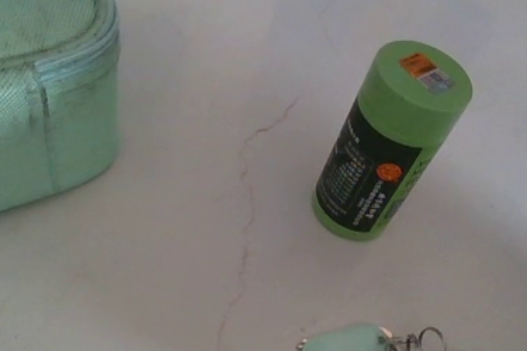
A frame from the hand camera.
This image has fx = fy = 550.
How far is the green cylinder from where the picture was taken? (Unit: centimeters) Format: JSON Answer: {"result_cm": 24.5}
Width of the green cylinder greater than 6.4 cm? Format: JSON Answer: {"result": false}
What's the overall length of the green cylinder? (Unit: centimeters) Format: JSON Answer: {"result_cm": 11.3}
